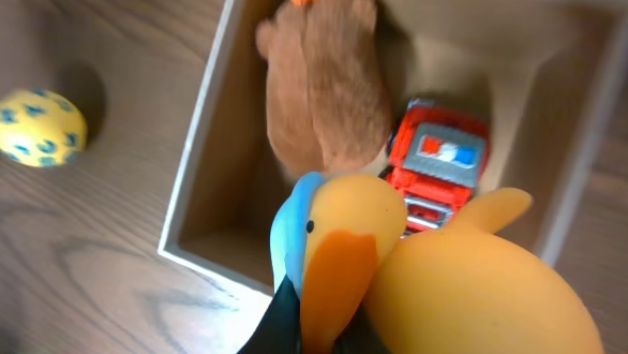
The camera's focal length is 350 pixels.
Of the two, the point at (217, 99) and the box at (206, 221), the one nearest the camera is the point at (217, 99).
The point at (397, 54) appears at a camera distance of 0.252 meters.
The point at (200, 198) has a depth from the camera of 0.203 meters.
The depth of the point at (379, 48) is 0.254 meters.
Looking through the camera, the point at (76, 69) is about 0.318 meters away.
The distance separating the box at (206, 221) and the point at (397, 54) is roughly 0.177 meters.
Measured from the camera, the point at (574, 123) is 0.166 meters away.
